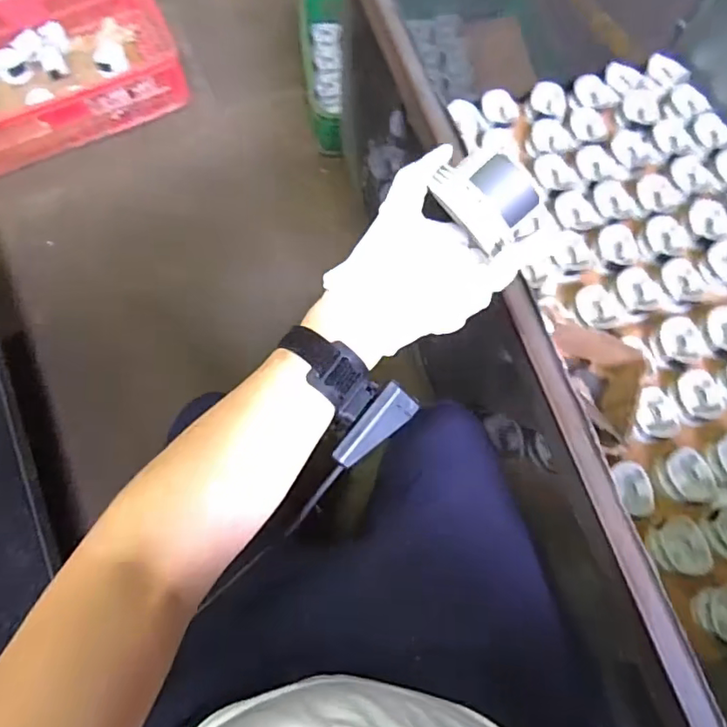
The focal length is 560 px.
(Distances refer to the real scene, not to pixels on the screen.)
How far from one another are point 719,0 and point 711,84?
0.485 feet

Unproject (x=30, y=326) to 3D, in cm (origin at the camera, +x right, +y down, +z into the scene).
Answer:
(-71.2, -8.0, 115.5)

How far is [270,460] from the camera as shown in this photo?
360mm

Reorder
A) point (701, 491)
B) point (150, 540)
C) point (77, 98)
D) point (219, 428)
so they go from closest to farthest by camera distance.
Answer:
1. point (150, 540)
2. point (219, 428)
3. point (701, 491)
4. point (77, 98)

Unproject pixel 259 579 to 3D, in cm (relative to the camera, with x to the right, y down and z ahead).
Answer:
(-8.6, 17.6, 45.9)

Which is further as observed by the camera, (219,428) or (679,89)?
(679,89)

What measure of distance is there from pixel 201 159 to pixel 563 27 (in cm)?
99.7

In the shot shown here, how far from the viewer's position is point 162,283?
4.558 ft

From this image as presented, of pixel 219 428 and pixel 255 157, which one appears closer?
pixel 219 428

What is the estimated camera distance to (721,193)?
104.8cm

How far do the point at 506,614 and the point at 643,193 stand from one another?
87.0 centimetres

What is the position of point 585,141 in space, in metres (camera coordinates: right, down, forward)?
(0.428, -0.432, 1.085)

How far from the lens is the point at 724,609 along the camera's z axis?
0.801m

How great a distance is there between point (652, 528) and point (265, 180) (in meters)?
1.332

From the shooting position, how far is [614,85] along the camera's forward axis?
1123 millimetres

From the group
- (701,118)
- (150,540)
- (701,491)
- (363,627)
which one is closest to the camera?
(150,540)

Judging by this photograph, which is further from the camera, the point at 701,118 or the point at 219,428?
the point at 701,118

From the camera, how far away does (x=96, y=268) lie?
130.6cm

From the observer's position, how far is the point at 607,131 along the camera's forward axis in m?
1.088

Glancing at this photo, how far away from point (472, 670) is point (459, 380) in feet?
1.442

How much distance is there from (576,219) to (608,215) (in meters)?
0.057

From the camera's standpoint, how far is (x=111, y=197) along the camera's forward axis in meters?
1.420

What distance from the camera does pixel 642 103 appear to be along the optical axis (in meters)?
1.107
